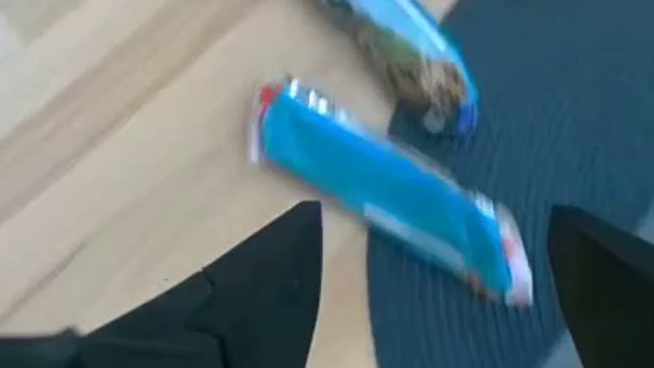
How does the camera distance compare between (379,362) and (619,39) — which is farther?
(619,39)

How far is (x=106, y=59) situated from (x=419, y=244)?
0.143 m

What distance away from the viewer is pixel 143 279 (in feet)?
0.700

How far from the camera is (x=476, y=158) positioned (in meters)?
0.231

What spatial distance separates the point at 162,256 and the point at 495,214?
0.127m

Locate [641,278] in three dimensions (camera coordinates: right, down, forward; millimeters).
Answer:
(42, 13, 69)

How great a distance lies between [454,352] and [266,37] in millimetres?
151

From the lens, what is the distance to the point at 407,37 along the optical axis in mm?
209

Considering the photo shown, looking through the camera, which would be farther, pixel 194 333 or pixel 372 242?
pixel 372 242

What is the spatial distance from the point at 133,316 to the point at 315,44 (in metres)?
0.178

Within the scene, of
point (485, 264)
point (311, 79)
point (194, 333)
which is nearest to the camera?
point (194, 333)

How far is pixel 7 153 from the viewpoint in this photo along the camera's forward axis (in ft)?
0.700

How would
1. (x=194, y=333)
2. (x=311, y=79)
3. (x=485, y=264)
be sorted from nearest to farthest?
(x=194, y=333)
(x=485, y=264)
(x=311, y=79)

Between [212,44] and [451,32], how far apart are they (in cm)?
10.3

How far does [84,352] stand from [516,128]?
220 millimetres

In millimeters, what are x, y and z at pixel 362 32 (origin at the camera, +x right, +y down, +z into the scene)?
(15, -61, 217)

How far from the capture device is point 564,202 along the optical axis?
232mm

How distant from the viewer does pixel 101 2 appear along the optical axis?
0.223 meters

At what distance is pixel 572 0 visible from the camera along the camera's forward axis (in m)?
0.245

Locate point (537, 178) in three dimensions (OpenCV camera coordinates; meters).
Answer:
(0.093, -0.002, 0.232)

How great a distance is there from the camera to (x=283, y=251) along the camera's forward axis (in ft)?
0.283

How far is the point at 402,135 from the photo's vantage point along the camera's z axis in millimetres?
229

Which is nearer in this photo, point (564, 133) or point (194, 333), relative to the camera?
point (194, 333)
